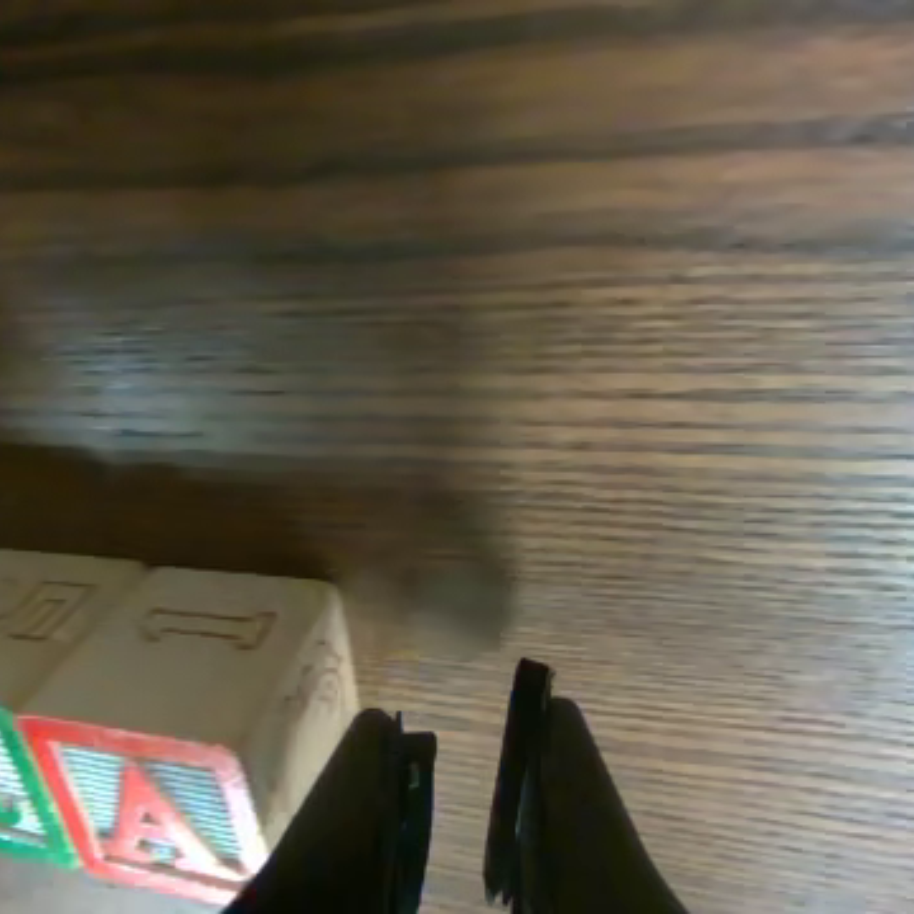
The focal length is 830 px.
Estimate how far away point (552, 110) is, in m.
0.078
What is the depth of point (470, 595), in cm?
10.8
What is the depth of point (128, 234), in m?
0.097
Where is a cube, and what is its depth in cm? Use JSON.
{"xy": [191, 714], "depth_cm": 9.4}
